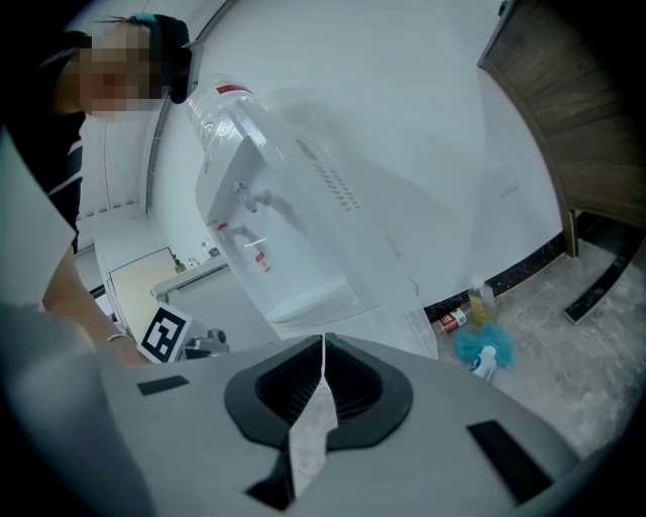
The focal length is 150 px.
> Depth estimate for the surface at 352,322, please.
24.5 cm
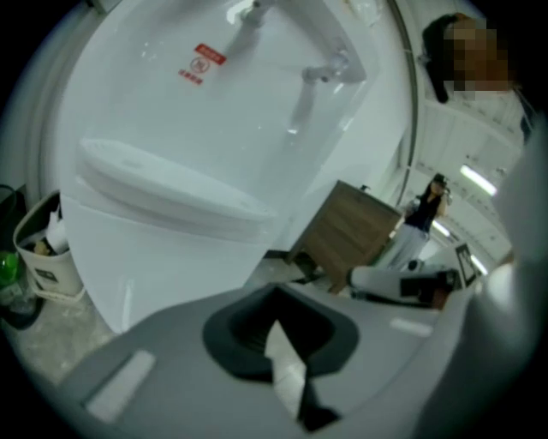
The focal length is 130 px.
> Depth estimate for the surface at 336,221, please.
79.3 cm
